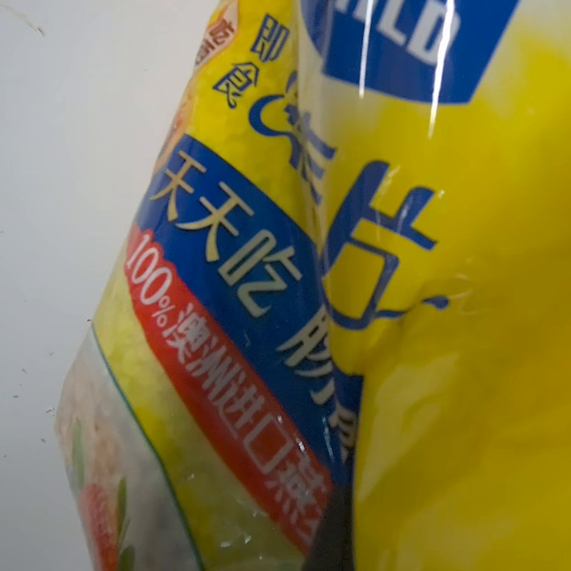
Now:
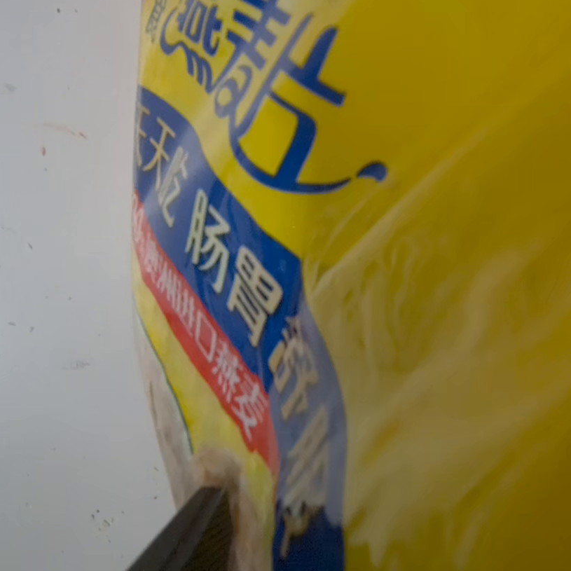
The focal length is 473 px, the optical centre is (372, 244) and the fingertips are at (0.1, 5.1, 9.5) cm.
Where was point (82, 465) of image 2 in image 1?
out of view
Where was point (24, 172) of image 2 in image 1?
out of view
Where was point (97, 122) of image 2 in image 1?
[63, 27]
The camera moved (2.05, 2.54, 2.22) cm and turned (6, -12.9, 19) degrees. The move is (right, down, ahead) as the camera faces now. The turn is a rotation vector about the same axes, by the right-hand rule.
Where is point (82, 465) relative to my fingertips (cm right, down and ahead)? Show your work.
Match in image 1: out of view, so can't triangulate
Estimated depth: about 21.8 cm
Right of the camera: about -13.4 cm
Down from the camera: about 9.6 cm
Offset = (right, down, depth) - fingertips = (-13.4, 9.6, 21.8) - (0.1, 5.1, 9.5) = (-13.5, 4.5, 12.3) cm
Would closing now pinch that exact spot? no
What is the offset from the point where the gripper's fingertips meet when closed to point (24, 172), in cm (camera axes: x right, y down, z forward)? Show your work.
Match in image 1: out of view, so can't triangulate
Estimated depth: about 19.8 cm
Right of the camera: about -14.6 cm
Down from the camera: about -2.8 cm
Offset = (right, down, depth) - fingertips = (-14.6, -2.8, 19.8) - (0.1, 5.1, 9.5) = (-14.7, -7.9, 10.3) cm
Would closing now pinch that exact spot? no
